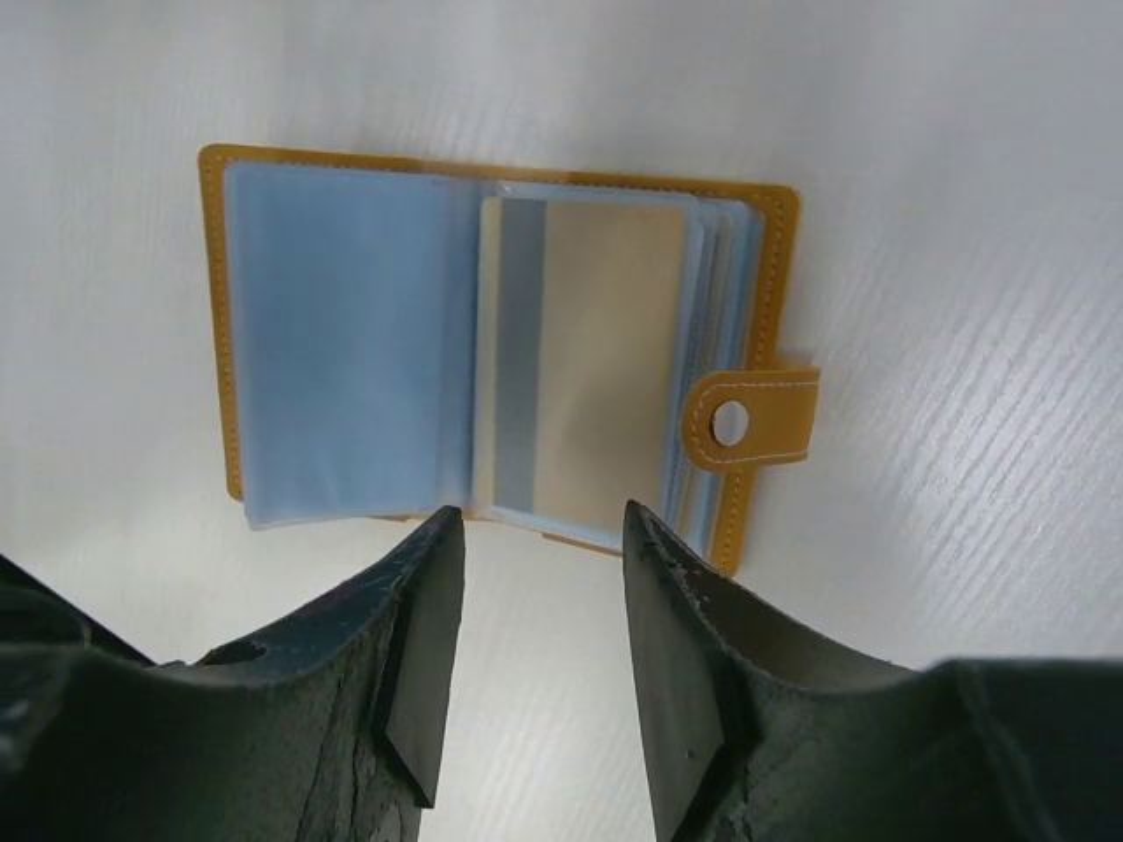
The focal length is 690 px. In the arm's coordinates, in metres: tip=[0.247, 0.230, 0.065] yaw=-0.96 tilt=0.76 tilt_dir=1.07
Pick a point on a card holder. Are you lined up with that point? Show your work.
Card holder: pixel (493, 341)
Going straight down, the gripper lands at: (606, 470)
Error right in the picture ≈ -0.032 m
Error up in the picture ≈ 0.035 m
Picture right, in the arm's axes = (cos(yaw), sin(yaw)) = (cos(-0.96), sin(-0.96)) = (0.574, -0.819)
Picture up, in the arm's axes = (-sin(yaw), cos(yaw)) = (0.819, 0.574)
Move = error right × picture right + error up × picture up = -0.032 × (0.574, -0.819) + 0.035 × (0.819, 0.574) = (0.010, 0.046) m
New position = tip + move = (0.247, 0.230) + (0.010, 0.046) = (0.257, 0.276) m
Length of the move = √(0.010² + 0.046²) = 0.047 m
Lined up (within 0.02 m)? 0.047 ≥ 0.02, so no
